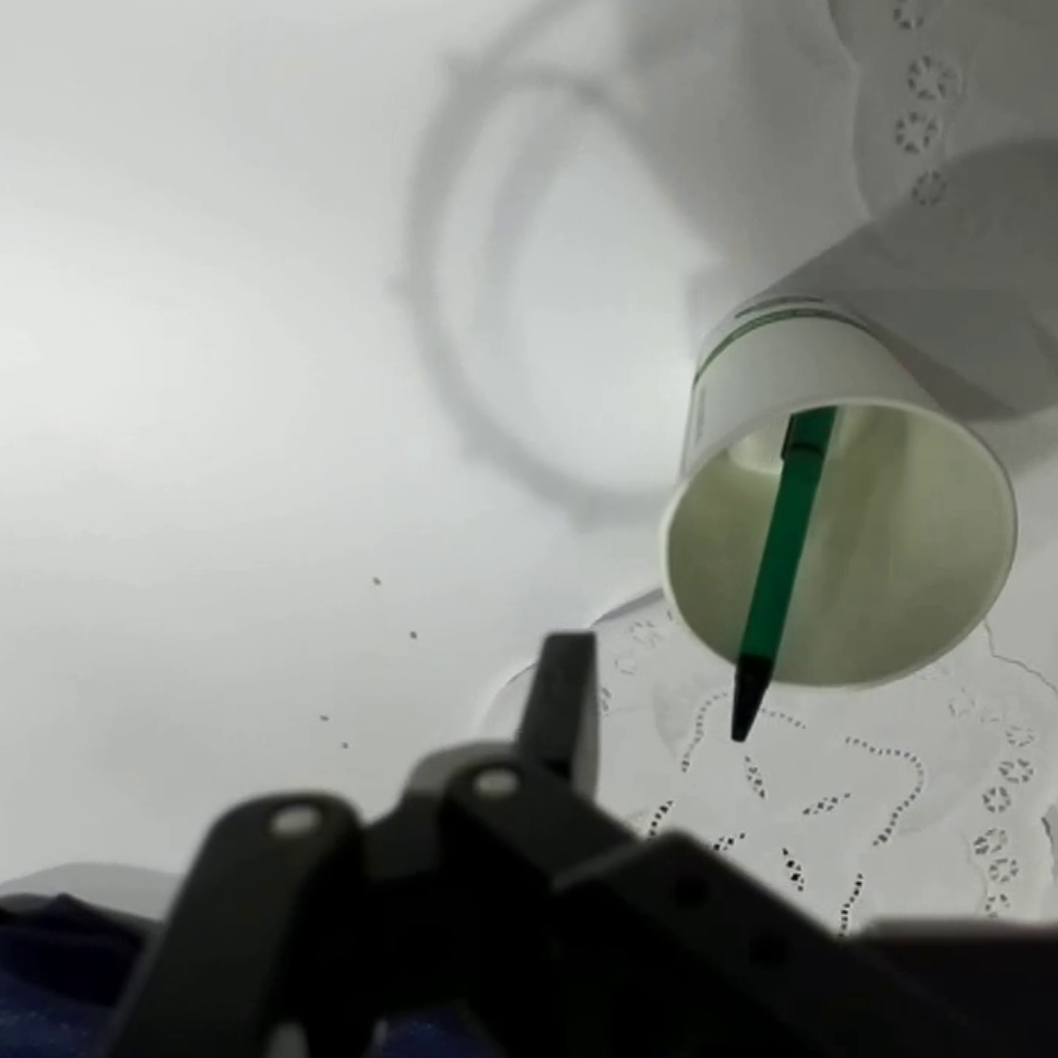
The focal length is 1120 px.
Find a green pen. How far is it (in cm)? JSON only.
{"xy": [779, 558], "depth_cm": 28.4}
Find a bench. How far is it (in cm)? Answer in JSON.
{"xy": [127, 409], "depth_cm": 35.9}
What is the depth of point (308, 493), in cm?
37.8
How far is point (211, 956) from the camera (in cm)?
9.0
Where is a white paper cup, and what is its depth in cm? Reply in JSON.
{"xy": [903, 555], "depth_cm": 29.9}
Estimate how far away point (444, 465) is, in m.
0.38
